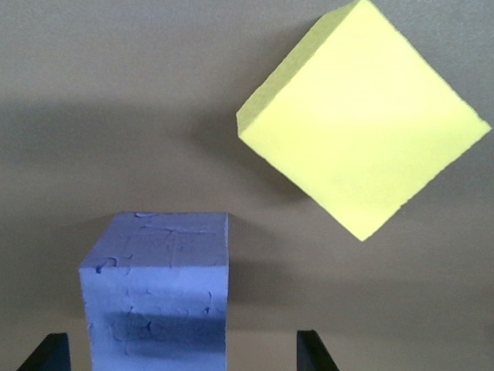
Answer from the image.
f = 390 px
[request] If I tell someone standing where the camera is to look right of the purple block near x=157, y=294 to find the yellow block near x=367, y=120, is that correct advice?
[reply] Yes
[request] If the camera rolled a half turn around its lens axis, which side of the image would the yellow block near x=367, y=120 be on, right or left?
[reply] Left
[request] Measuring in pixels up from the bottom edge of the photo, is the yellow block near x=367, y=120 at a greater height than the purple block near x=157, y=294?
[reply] Yes
